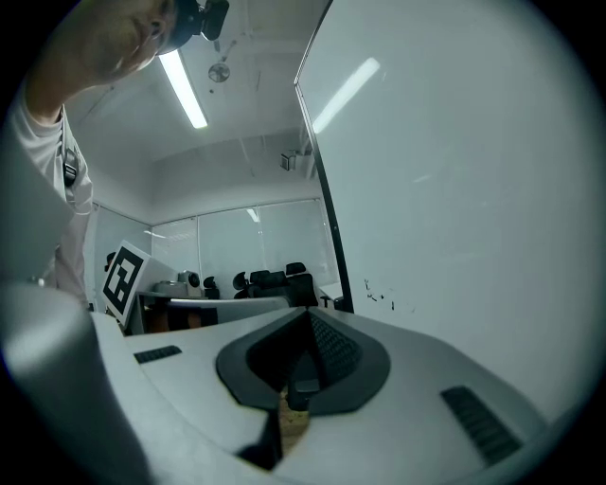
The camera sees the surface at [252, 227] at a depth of 228.8 cm.
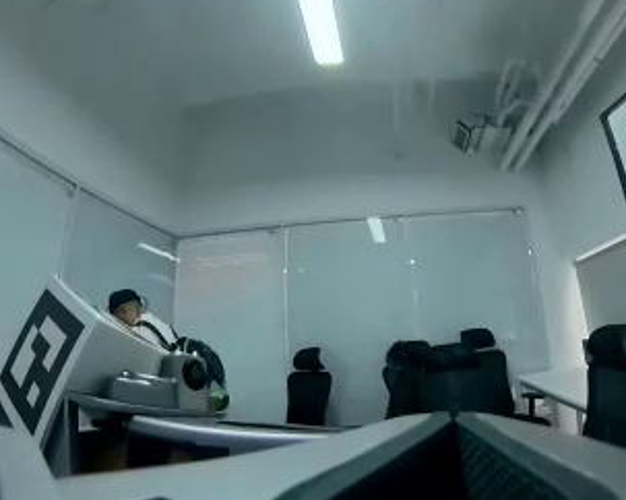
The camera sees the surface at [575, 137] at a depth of 179.4 cm.
